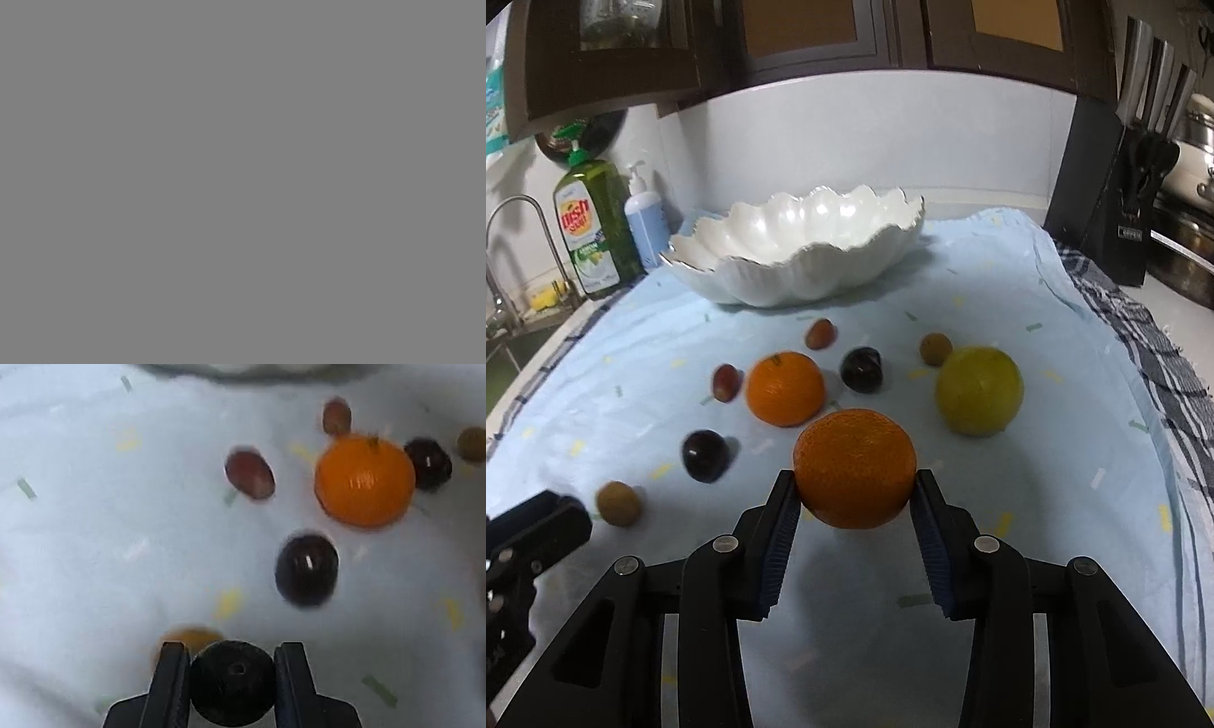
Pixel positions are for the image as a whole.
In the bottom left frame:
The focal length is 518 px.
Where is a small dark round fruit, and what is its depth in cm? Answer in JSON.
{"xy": [235, 695], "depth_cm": 11.2}
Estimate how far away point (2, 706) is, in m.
0.150
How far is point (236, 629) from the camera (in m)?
0.188
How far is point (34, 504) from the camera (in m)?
0.226
